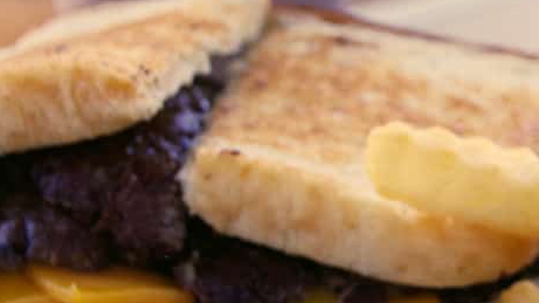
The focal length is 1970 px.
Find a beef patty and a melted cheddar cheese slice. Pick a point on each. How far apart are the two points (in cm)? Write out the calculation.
Beef patty: pixel (294, 277), depth ≈ 40.7 cm
Melted cheddar cheese slice: pixel (108, 288), depth ≈ 40.7 cm
Offset across the image ≈ 3.8 cm
Depth offset = 40.7 - 40.7 = 0.0 cm
Distance = sqrt(offset across the image^2 + depth offset^2) = sqrt(3.8^2 + 0.0^2) = 3.8 cm
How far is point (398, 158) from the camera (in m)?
0.37
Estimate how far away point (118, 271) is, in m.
0.41
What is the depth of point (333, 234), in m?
0.40
